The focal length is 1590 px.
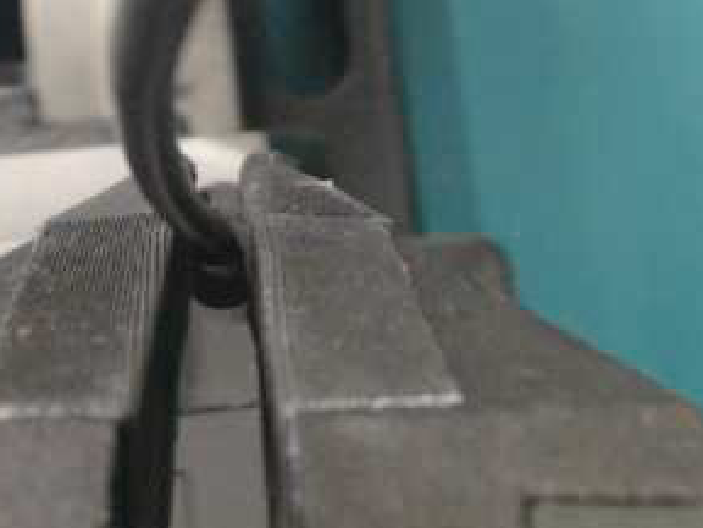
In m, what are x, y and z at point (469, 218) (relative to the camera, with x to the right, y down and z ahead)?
(0.022, -0.009, 0.303)

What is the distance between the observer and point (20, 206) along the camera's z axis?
237mm

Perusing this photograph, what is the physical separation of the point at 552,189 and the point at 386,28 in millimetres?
45

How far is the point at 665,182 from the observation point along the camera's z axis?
312 millimetres

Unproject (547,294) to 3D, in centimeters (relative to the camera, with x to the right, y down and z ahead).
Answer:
(3.7, 0.6, 30.5)

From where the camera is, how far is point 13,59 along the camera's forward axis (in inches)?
11.10

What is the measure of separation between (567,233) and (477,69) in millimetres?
36

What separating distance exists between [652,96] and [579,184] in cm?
2.4

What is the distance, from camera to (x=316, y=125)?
28.9 cm

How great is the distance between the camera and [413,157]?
11.86 inches

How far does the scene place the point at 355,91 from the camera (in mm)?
291

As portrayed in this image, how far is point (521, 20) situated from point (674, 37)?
0.031 metres

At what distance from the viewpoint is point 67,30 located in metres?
0.261

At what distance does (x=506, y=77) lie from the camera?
30.8cm

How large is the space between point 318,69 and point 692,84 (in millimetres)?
74

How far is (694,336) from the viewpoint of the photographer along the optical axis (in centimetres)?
31.0

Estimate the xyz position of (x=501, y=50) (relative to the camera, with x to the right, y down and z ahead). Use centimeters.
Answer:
(2.9, -4.1, 30.9)

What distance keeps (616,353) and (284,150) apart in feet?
0.252
